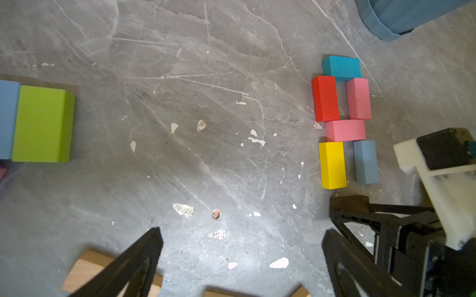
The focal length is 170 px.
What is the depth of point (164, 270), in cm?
17.1
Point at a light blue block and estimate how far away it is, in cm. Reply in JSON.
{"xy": [341, 67], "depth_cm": 24.9}
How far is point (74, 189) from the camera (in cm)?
15.5
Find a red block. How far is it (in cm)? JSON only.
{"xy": [324, 92], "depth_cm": 23.7}
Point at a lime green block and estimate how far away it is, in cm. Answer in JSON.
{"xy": [43, 127], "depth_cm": 14.1}
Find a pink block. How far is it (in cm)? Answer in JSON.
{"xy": [357, 85], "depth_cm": 25.7}
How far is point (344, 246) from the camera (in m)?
0.074
